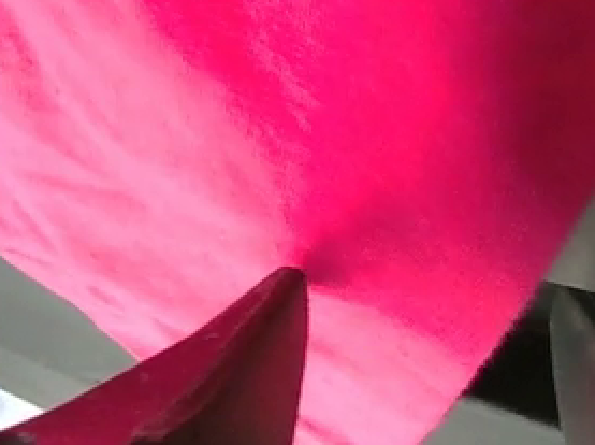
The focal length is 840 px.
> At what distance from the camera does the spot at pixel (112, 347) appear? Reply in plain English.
The depth is 24.8 centimetres.
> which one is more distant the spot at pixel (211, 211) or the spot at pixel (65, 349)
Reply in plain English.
It would be the spot at pixel (65, 349).
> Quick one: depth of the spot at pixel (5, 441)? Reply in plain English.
It's roughly 8.1 centimetres from the lens.
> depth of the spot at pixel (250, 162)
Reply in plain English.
Depth: 13.3 centimetres.
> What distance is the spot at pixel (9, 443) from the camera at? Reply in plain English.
Roughly 8.0 centimetres from the viewpoint.
